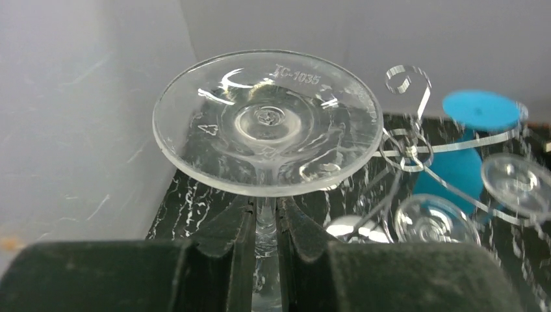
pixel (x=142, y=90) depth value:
56.8 cm
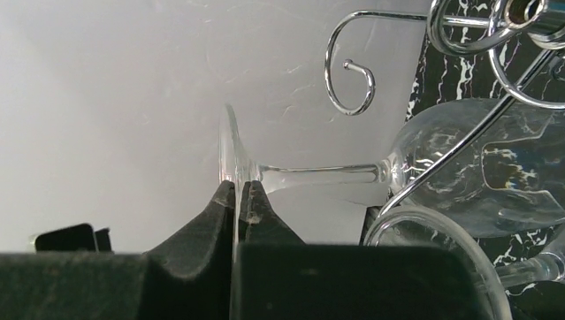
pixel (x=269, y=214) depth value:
10.4 cm
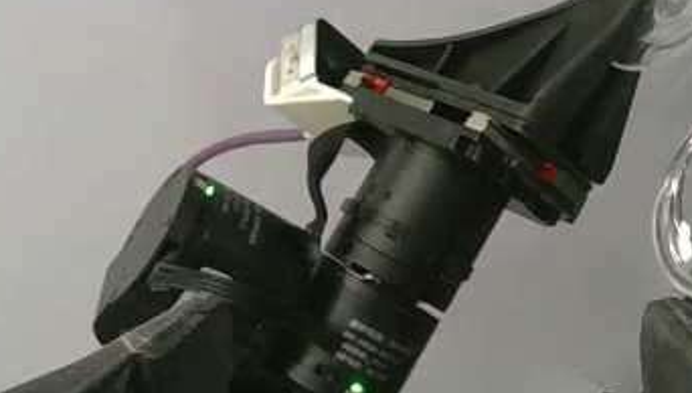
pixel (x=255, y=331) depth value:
33.4 cm
